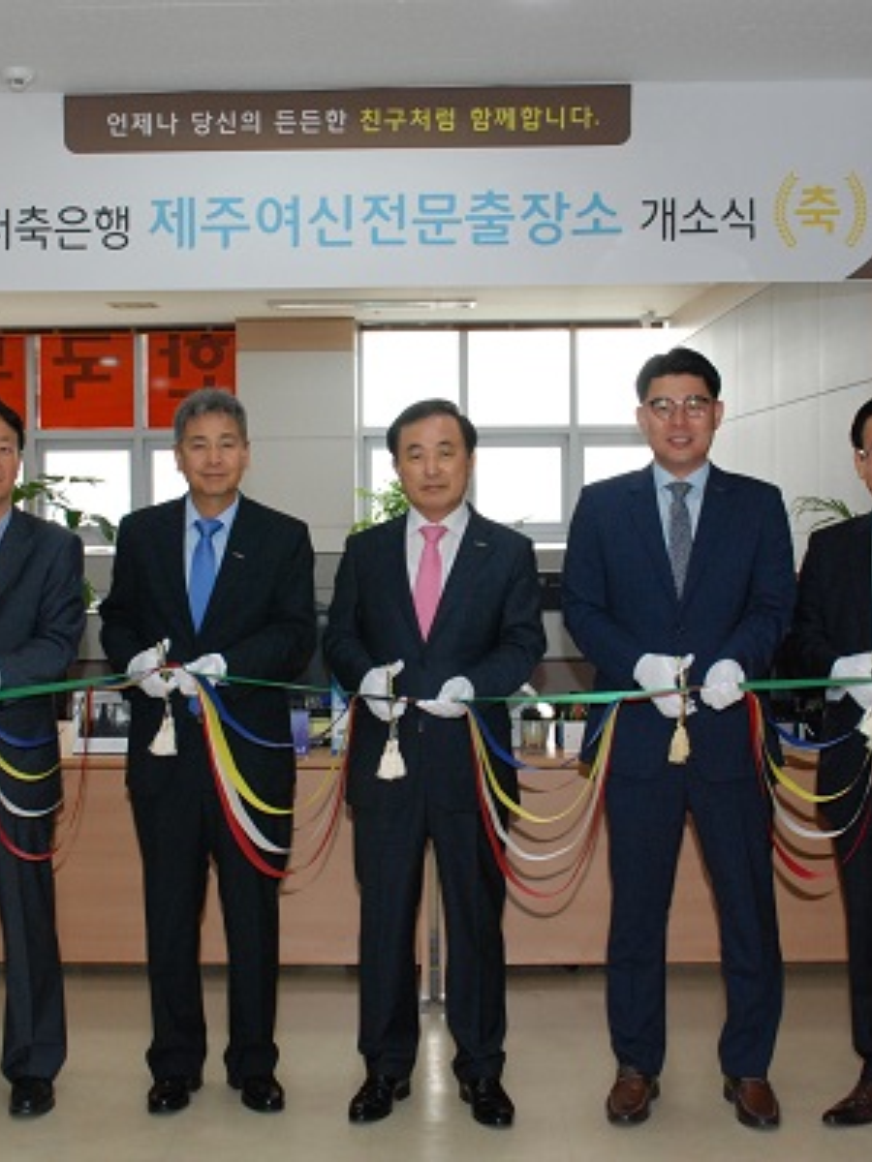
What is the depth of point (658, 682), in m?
3.750
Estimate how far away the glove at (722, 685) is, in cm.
382.0
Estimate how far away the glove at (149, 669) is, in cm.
388.0
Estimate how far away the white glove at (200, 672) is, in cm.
400.9
